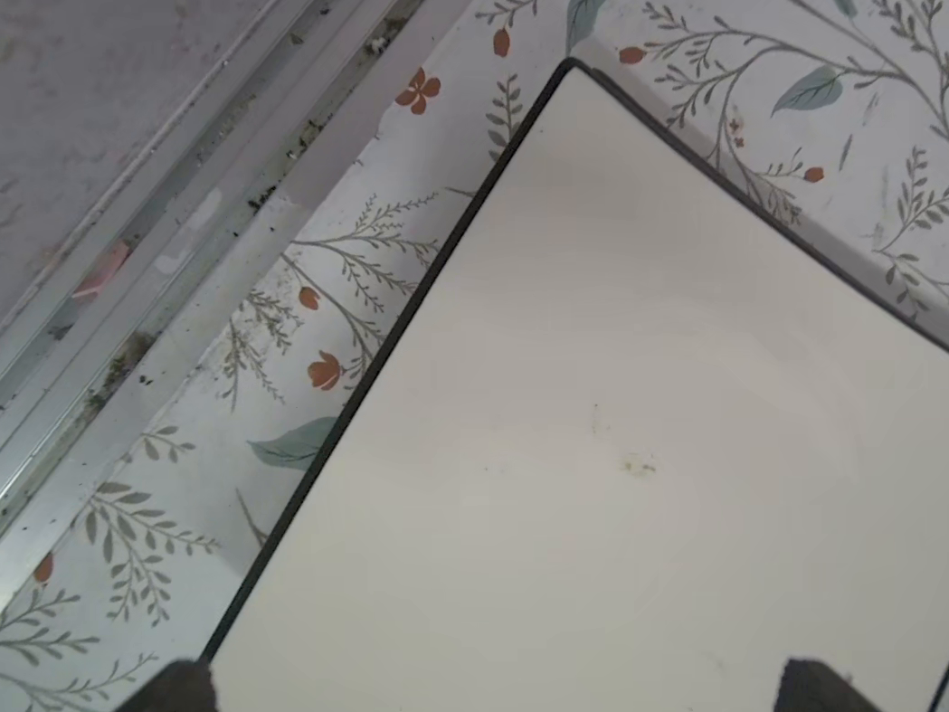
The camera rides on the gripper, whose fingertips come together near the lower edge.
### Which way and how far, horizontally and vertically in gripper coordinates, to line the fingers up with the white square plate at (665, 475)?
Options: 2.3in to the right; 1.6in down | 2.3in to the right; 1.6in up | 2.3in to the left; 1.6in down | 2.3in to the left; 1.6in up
2.3in to the right; 1.6in down

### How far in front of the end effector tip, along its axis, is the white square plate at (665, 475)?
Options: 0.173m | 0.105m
0.105m

